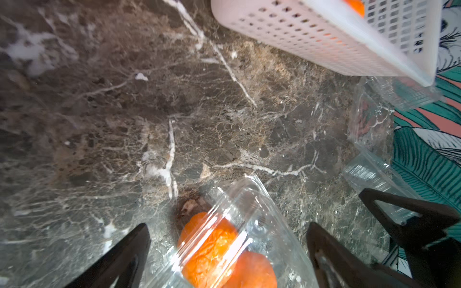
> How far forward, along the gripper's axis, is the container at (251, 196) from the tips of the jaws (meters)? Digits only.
0.092
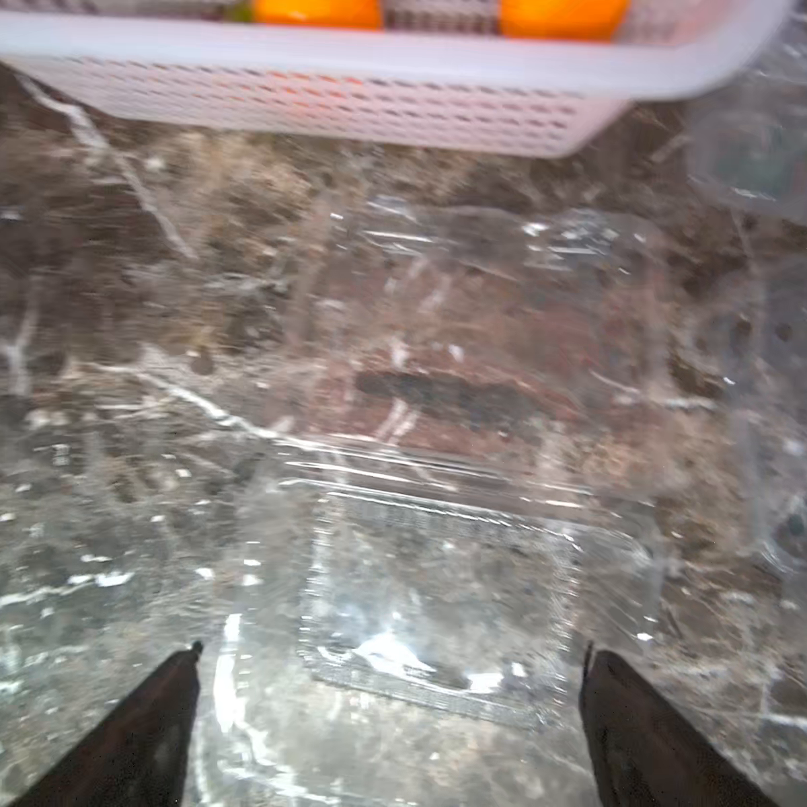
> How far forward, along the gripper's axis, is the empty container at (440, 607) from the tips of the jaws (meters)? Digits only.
0.110
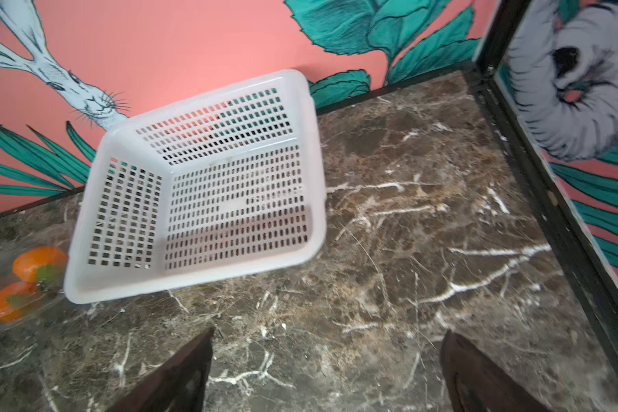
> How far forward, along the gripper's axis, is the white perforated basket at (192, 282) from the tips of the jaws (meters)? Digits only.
0.138
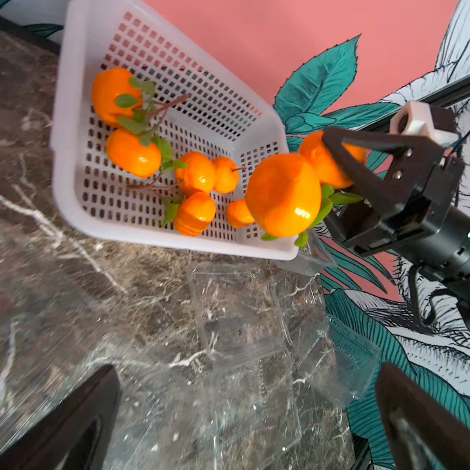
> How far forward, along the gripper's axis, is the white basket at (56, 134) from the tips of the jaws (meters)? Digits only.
0.152
